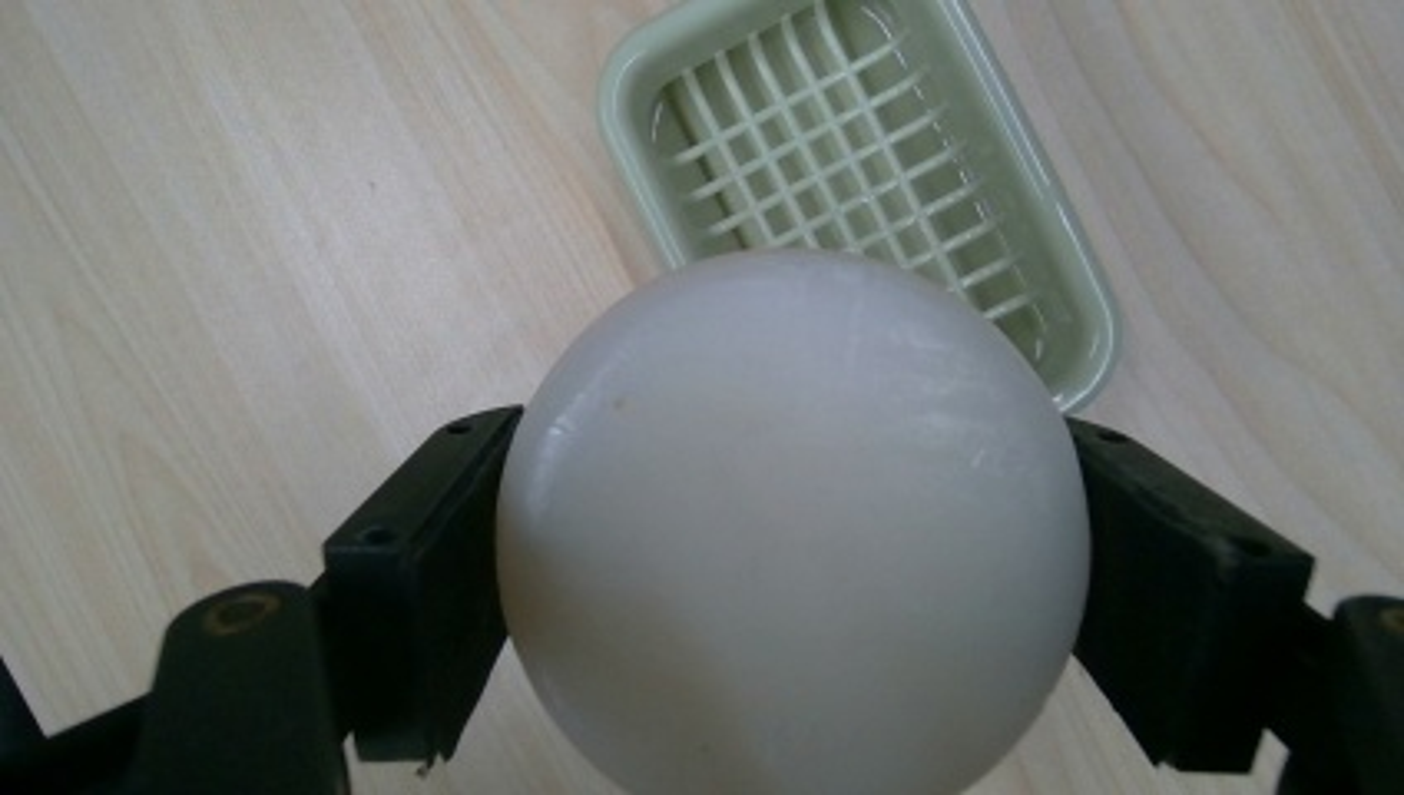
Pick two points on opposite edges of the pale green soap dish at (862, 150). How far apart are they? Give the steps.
Physical size ≈ 10.9 cm
Edge pixels: (611, 61), (1081, 231)
Apparent size = √((1081 - 611)² + (231 - 61)²) = 500 px
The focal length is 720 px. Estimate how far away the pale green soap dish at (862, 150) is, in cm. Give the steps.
Depth = focal length · physical size / apparent size = 720 · 10.9 / 500 = 15.7 cm
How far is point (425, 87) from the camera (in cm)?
19.8
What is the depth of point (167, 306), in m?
0.206
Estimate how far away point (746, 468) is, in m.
0.071
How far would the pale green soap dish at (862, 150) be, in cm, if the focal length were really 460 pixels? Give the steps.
Depth = focal length · physical size / apparent size = 460 · 10.9 / 500 = 10.0 cm
